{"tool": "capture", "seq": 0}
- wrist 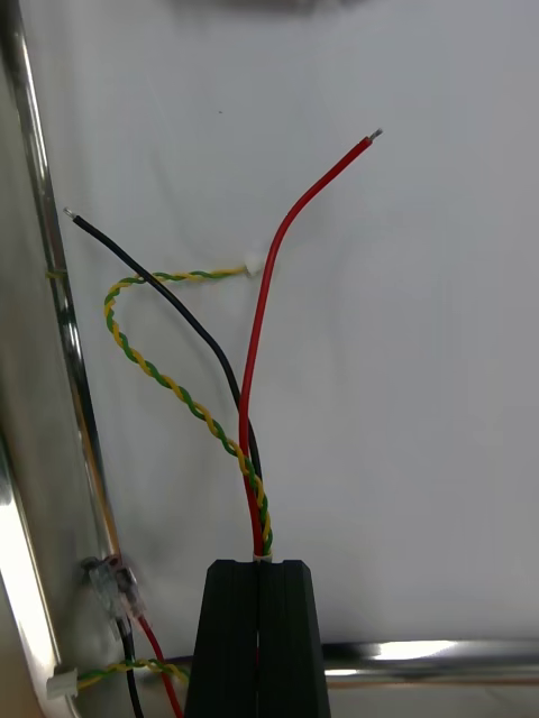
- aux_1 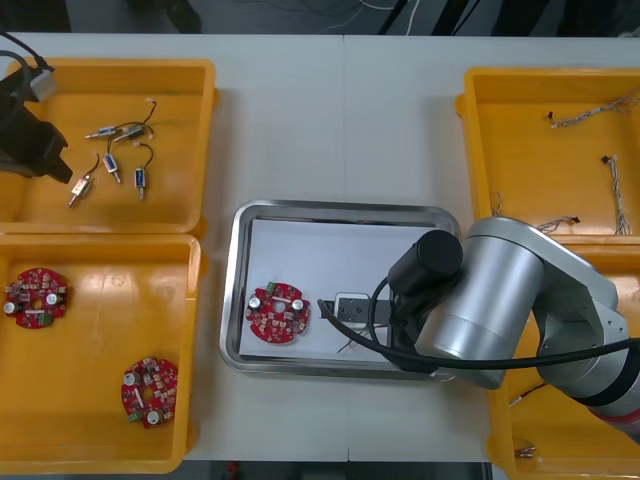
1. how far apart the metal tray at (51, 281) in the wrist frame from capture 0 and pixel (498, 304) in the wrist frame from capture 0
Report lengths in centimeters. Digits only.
12.2
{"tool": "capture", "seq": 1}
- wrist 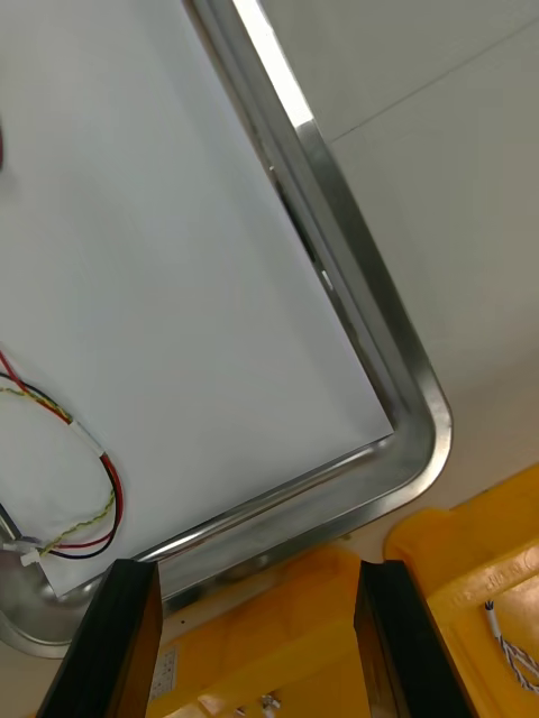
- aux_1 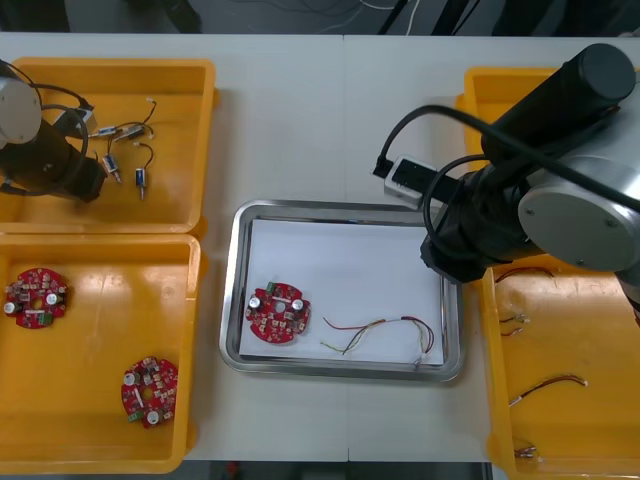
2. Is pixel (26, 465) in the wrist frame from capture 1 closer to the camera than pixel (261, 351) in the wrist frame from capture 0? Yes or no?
No
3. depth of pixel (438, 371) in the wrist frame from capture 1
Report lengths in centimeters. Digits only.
23.9
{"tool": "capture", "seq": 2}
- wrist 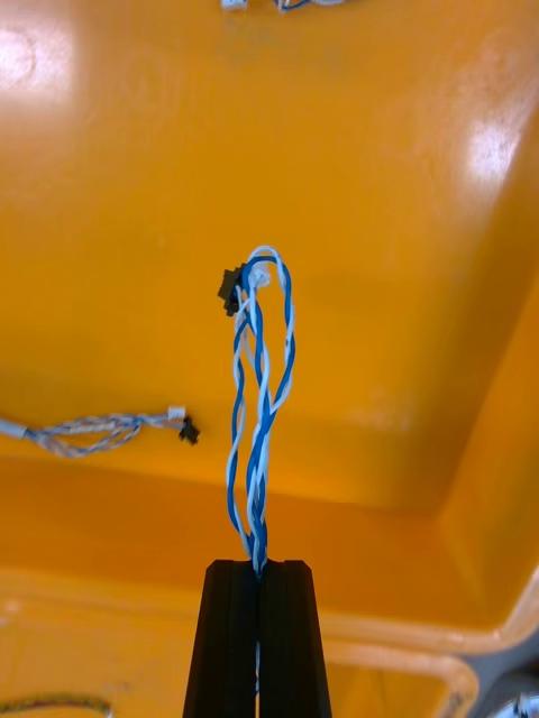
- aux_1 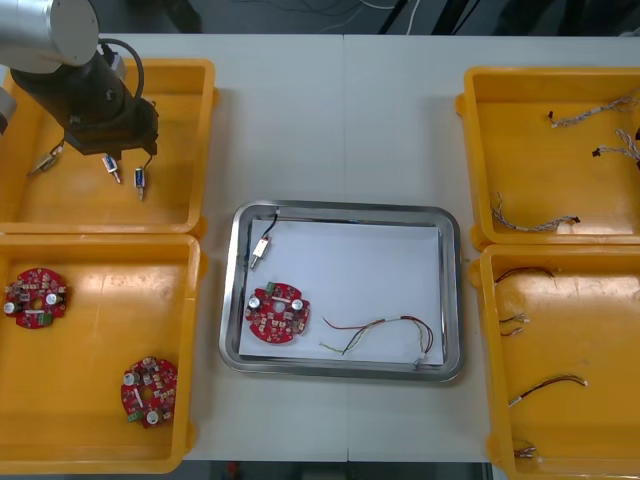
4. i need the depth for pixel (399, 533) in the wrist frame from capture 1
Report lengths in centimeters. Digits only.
25.0
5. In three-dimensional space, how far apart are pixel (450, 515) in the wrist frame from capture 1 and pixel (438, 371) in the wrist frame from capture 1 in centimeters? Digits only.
8.2
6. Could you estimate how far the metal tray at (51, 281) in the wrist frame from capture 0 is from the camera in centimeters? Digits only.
11.8
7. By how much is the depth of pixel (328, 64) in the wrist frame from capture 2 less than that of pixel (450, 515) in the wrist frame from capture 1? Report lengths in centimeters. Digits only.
8.3
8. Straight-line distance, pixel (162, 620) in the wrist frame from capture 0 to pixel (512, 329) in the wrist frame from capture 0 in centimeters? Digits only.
15.1
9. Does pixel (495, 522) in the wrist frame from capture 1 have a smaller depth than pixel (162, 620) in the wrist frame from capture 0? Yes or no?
No
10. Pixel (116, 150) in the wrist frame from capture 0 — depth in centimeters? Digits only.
11.1
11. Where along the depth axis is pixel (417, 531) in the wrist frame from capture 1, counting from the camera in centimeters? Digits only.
24.5
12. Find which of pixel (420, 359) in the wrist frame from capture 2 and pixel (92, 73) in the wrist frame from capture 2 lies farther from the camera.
pixel (420, 359) in the wrist frame from capture 2
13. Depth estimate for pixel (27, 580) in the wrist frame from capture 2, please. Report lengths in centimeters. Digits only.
18.2
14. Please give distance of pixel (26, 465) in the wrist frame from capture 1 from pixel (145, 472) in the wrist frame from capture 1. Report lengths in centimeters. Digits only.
6.5
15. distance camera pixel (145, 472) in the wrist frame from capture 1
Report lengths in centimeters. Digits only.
24.2
